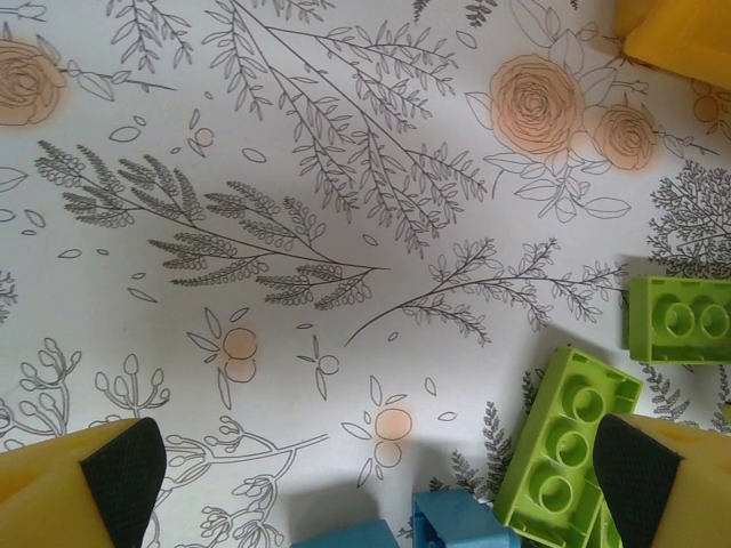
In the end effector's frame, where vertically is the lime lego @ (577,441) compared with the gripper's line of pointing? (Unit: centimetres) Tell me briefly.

Should be 4.9 centimetres down.

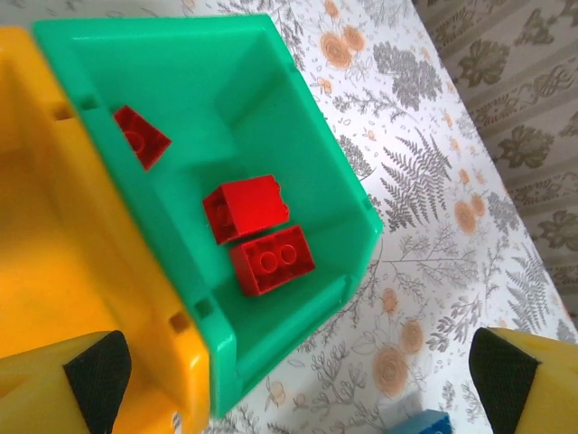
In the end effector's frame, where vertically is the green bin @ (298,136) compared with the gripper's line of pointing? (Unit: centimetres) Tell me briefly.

Should be 2.4 centimetres up.

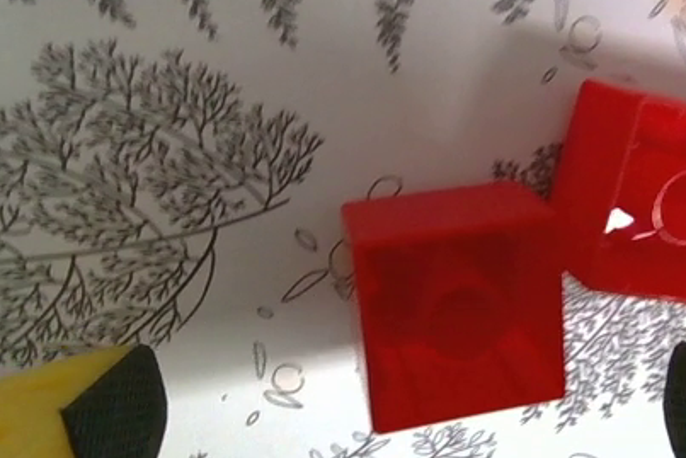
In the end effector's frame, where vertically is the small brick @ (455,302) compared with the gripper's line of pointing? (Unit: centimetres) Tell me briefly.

Should be 0.5 centimetres up.

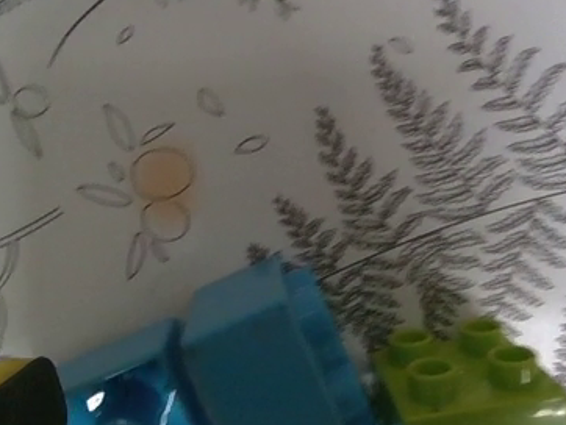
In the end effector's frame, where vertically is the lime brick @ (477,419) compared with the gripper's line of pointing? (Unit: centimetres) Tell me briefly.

Should be 2.1 centimetres down.

